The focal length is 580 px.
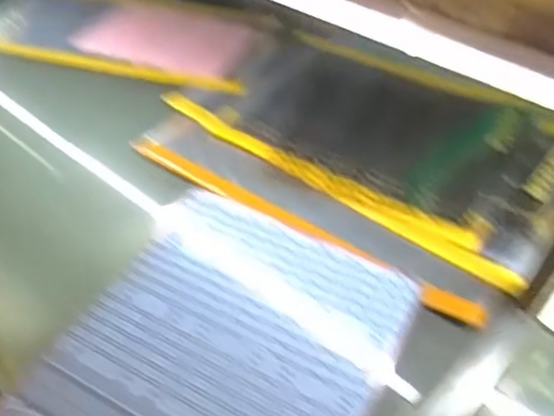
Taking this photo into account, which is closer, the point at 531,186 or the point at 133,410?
the point at 133,410

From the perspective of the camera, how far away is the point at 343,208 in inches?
32.80

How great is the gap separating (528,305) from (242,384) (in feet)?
1.169

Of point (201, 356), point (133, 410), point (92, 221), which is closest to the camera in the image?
point (133, 410)

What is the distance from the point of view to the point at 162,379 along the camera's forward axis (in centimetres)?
59.9

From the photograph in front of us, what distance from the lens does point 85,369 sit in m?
0.593

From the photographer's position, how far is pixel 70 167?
4.018ft

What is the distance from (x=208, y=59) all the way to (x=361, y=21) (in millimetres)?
654

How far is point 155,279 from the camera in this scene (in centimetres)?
69.8

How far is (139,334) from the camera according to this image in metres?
0.637

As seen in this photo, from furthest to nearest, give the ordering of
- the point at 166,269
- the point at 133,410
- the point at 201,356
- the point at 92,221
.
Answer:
the point at 92,221 > the point at 166,269 > the point at 201,356 > the point at 133,410

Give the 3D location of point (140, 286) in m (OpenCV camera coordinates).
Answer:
(-0.169, 0.096, 0.689)

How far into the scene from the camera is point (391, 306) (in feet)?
2.317

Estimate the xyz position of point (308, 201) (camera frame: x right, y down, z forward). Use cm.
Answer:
(4.2, -0.9, 85.0)

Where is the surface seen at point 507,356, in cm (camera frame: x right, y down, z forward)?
(25.4, 16.7, 67.6)

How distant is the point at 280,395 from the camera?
60.4 centimetres

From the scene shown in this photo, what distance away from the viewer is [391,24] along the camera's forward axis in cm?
63.8

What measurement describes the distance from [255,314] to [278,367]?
0.074 meters

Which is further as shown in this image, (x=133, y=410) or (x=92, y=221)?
(x=92, y=221)

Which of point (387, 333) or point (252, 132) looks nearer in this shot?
point (387, 333)

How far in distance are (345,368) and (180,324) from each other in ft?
0.629

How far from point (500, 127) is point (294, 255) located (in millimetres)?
448

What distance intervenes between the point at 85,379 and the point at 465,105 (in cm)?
76.1
